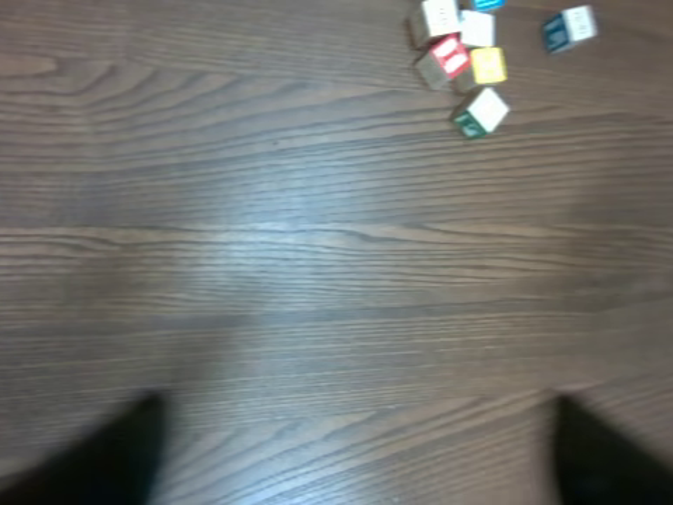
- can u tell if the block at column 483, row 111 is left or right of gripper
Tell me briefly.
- The block at column 483, row 111 lies to the gripper's right.
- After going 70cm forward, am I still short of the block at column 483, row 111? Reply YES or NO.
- NO.
